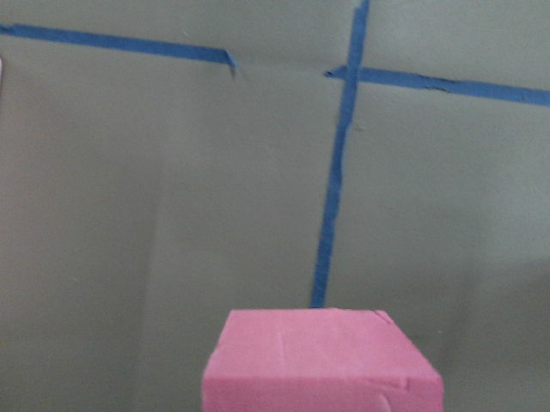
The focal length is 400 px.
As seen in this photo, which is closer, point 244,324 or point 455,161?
point 244,324

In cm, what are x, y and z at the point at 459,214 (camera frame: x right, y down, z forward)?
(12.3, 0.6, 26.8)

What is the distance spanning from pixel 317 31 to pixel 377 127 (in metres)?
0.080

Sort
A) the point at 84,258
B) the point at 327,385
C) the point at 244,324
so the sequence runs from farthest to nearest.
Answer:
the point at 84,258, the point at 244,324, the point at 327,385

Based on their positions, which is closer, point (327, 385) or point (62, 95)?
point (327, 385)

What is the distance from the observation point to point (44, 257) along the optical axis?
11.56 inches

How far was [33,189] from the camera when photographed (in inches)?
11.64

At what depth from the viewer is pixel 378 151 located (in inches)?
10.77

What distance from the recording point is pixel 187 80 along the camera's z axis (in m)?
0.287

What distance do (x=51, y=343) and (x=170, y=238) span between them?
119 millimetres

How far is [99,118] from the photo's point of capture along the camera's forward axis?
29.2 centimetres

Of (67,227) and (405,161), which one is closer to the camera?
(405,161)

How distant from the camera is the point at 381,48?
275mm

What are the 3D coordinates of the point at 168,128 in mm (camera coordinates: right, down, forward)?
(-78, -55, 288)

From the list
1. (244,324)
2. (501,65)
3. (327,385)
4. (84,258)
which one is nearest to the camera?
(327,385)

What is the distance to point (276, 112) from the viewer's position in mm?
280

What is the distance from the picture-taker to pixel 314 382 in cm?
10.3

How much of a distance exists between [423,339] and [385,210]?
0.296 ft

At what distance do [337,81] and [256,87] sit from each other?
0.057 metres

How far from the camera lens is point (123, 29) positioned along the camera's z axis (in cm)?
29.2

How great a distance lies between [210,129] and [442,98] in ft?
0.531

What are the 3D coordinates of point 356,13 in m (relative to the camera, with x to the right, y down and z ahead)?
(0.056, -0.134, 0.277)
